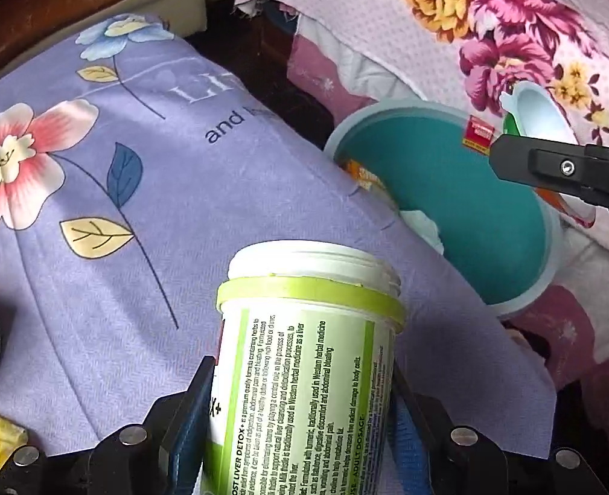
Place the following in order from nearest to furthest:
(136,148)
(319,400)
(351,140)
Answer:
(319,400), (136,148), (351,140)

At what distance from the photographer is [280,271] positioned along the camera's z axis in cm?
8.9

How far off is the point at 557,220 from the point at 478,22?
0.25 metres

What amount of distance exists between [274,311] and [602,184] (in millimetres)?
110

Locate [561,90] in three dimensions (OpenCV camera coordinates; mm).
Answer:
(285, -181, 314)

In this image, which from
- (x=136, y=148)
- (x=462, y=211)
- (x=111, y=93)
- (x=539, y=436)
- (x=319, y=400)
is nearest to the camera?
(x=319, y=400)

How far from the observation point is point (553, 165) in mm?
107

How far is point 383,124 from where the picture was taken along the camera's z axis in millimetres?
361

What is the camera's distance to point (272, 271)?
9.0 centimetres

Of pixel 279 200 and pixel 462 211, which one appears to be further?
pixel 462 211

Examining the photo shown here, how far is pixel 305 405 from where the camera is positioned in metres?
0.08

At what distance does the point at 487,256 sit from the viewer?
420 mm

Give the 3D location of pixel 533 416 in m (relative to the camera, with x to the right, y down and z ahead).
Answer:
(0.130, 0.091, 0.163)

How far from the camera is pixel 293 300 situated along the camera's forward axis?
8.6 cm

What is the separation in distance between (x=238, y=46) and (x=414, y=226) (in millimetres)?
1031

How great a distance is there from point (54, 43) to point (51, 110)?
0.66m

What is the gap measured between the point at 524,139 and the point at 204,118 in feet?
0.67

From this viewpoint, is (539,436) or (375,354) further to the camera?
(539,436)

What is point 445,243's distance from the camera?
0.49m

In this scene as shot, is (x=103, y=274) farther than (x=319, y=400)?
Yes

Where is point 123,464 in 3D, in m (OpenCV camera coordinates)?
(-0.038, 0.045, 0.061)

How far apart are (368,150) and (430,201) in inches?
5.37

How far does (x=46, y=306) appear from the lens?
0.18m
